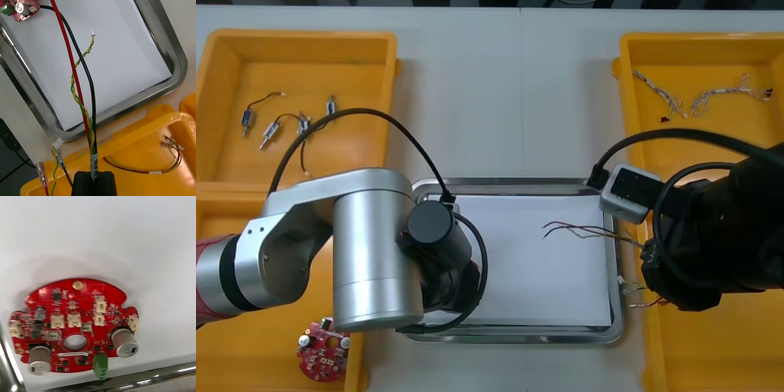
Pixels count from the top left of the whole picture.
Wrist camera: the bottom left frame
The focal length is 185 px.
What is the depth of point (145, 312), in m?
0.145
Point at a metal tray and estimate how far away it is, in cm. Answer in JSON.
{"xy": [111, 385], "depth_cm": 17.0}
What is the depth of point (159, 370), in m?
0.176
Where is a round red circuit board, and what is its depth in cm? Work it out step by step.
Position in the image: (75, 327)
Edge pixels: (8, 322), (134, 332)
Size in the image = √((134 − 8)² + (332 − 322)²) = 126 px
True size ≈ 9.1 cm
Depth = focal length × true size / size in the image = 185 × 9.1 / 126 = 13.4 cm
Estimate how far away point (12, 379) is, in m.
0.155
